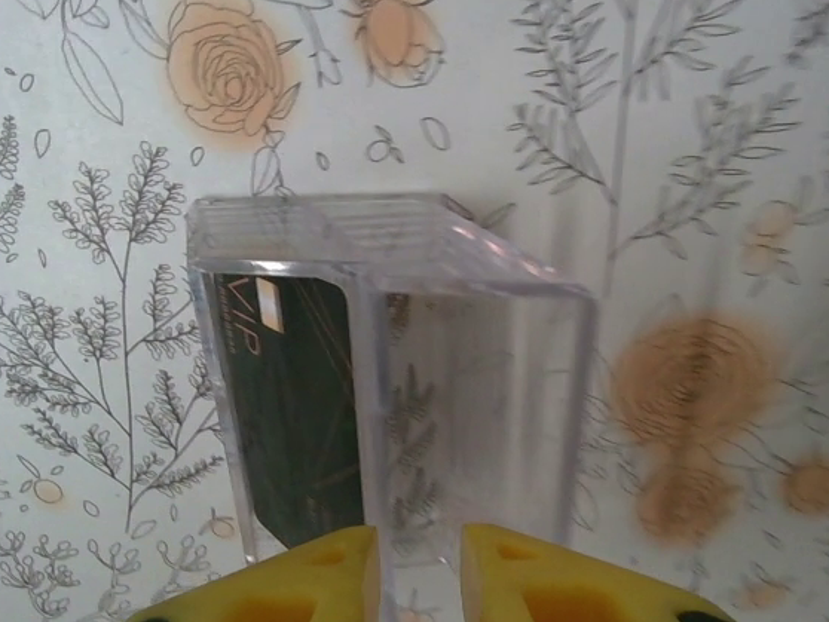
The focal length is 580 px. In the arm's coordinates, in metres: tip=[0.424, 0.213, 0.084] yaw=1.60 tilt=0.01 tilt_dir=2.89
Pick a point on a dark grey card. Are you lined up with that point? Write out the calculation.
Dark grey card: at (290, 420)
Spot straight below the gripper: (414, 355)
Error right in the picture: about -0.027 m
Error up in the picture: about 0.003 m
Picture right, in the arm's axes = (cos(yaw), sin(yaw)) = (cos(1.60), sin(1.60)) = (-0.029, 1.000)
Picture up, in the arm's axes = (-sin(yaw), cos(yaw)) = (-1.000, -0.029)
Move = error right * picture right + error up * picture up = -0.027 * (-0.029, 1.000) + 0.003 * (-1.000, -0.029) = (-0.002, -0.027) m
New position = tip + move = (0.424, 0.213) + (-0.002, -0.027) = (0.422, 0.186) m
Length of the move = sqrt((-0.002)^2 + (-0.027)^2) = 0.027 m
Lined up (within 0.02 m)? 0.027 >= 0.02, so no
